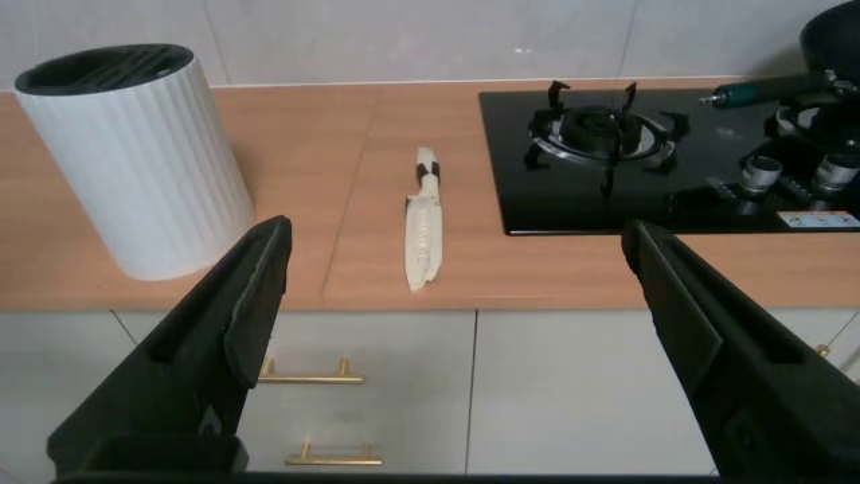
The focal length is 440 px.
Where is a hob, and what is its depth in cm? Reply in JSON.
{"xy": [645, 160], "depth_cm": 65.3}
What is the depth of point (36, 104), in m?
0.34
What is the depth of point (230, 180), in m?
0.48
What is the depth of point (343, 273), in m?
0.48
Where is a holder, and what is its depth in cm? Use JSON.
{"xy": [135, 160], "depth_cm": 38.6}
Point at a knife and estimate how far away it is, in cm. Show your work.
Pixel: (423, 235)
Endpoints: (406, 219), (441, 219)
Apparent size = 441 - 406 = 35 px
True size ≈ 4.2 cm
Depth = focal length × true size / apparent size = 440 × 4.2 / 35 = 52.8 cm
